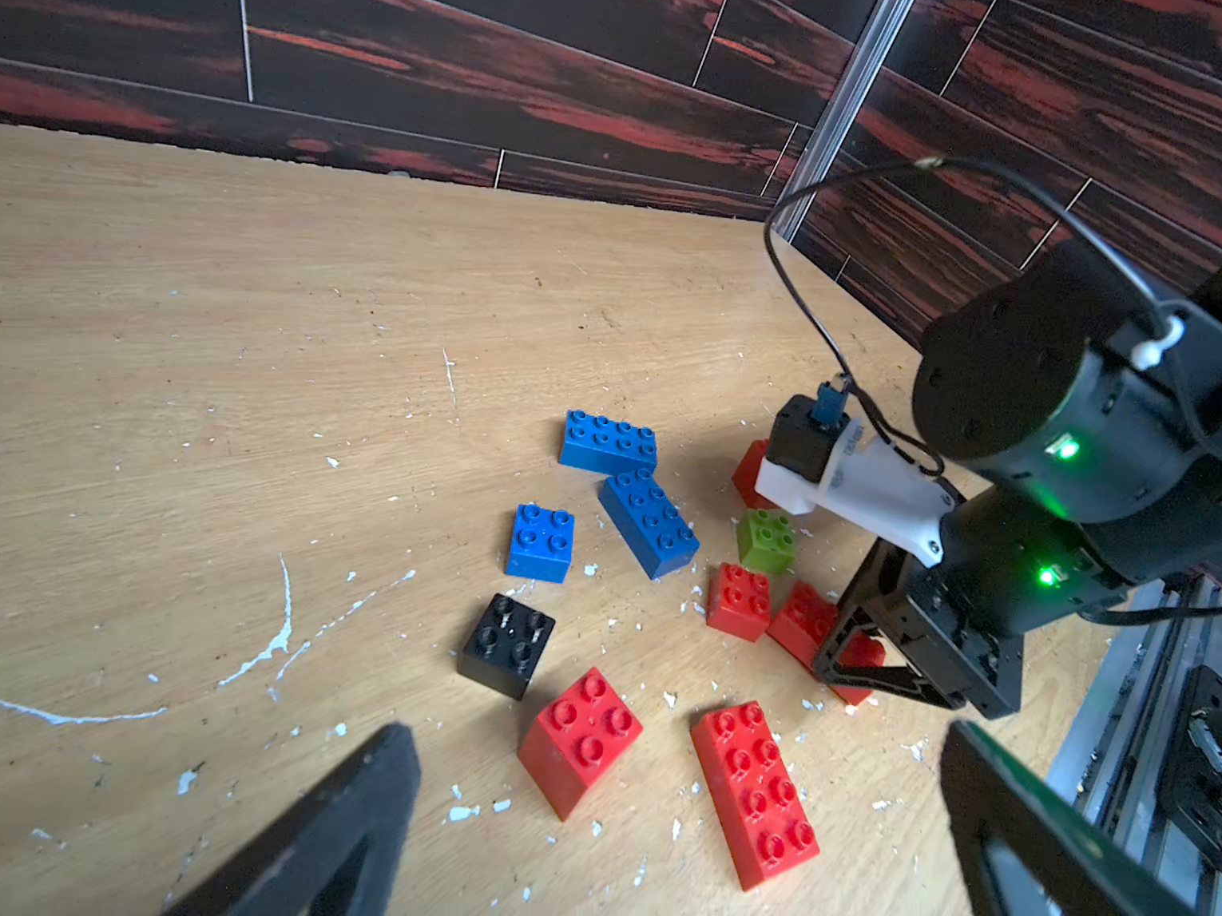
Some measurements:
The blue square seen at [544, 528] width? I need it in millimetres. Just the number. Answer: 32
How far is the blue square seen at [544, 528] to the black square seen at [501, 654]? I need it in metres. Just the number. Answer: 0.068
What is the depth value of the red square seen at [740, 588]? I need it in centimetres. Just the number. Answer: 31.0
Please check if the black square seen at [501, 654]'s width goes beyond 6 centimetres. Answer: no
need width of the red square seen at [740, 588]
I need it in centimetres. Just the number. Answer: 3.5
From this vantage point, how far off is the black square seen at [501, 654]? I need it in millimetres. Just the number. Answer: 232
